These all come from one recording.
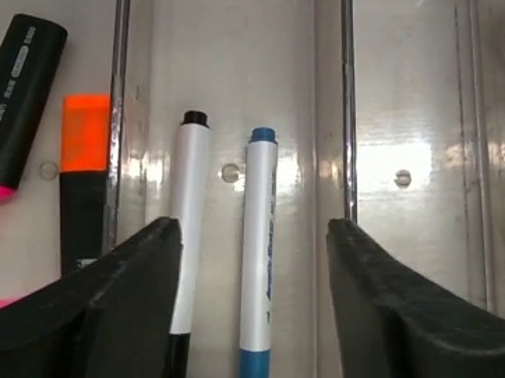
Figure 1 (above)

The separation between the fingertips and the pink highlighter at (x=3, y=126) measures 0.129 m.
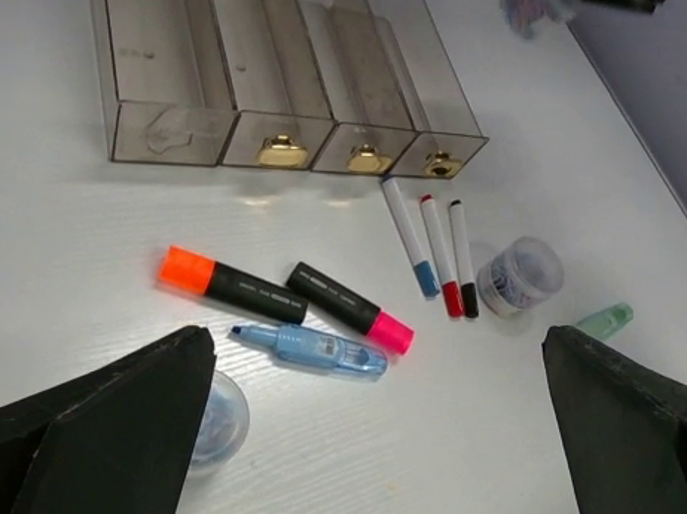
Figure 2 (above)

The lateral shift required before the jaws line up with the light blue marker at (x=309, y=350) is 0.057 m to the left.
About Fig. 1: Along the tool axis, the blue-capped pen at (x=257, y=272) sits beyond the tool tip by 0.028 m.
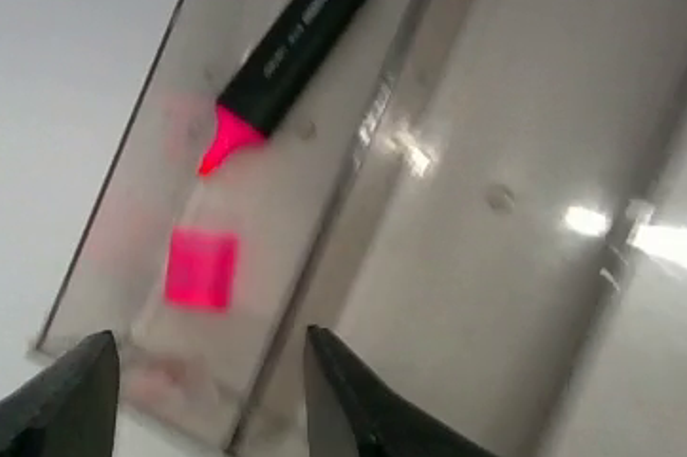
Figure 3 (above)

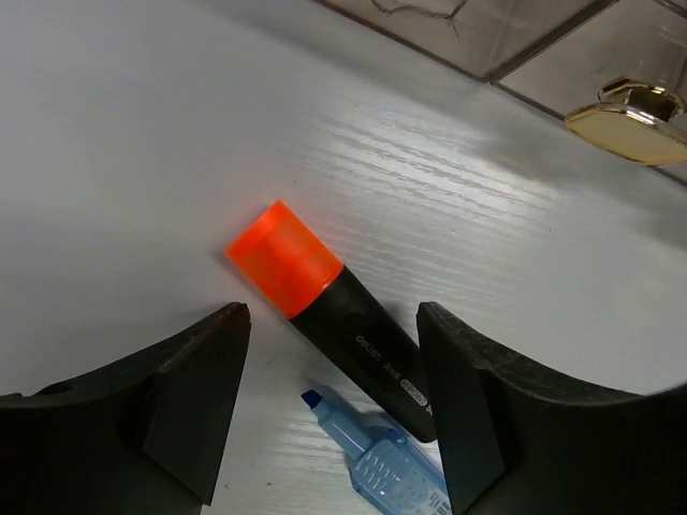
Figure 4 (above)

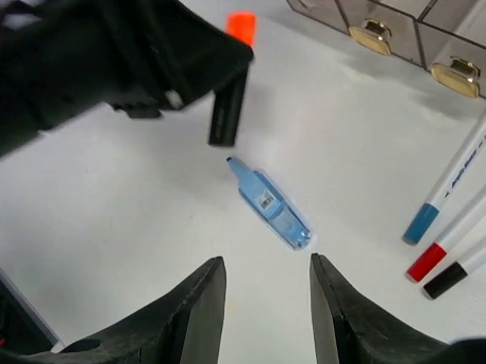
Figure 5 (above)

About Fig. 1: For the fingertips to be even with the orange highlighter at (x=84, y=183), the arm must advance 0.051 m.
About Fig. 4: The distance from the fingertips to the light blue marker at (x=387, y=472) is 0.064 m.
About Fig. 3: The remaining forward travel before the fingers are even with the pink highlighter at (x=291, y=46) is 0.163 m.
